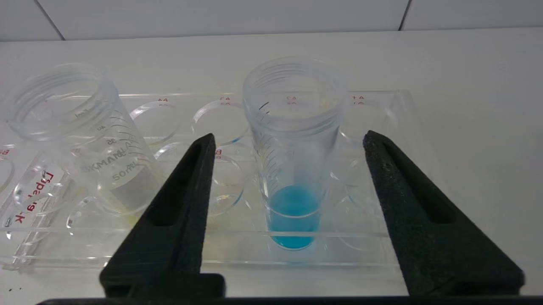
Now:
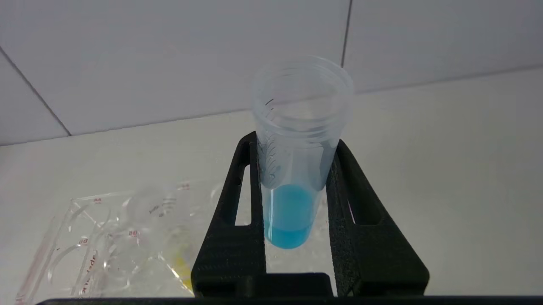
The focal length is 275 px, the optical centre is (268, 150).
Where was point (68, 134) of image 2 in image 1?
[62, 39]
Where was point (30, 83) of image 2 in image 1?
out of view
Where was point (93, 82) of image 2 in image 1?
out of view
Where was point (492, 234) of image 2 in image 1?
out of view
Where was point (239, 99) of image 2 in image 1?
[269, 15]
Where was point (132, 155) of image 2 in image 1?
[128, 70]
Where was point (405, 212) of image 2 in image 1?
[481, 192]
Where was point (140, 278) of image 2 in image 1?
[102, 217]
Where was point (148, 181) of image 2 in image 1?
[139, 101]
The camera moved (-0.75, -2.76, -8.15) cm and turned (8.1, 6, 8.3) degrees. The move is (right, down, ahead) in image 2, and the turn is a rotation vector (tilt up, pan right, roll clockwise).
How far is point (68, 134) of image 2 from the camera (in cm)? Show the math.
In image 1: (62, 39)
Lens distortion: small
Corrected for the turn = (62, 39) rotated by (-8.1, -6, -8.3) degrees = (11, 108)
Disparity in x = 11 − 68 = -57 px
Pixels from centre = 11 − 268 = -257 px
Depth = (focal length × move right − pixels from centre × move ahead) / disparity = (275 × (-0.75) − (-257) × (-8.15)) / (-57) = (-206.25 − 2094.55) / (-57) = -2300.8 / (-57) = 40.4 cm
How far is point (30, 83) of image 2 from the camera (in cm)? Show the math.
In image 1: out of view, so can't triangulate
Depth by eye ≈ 33.6 cm
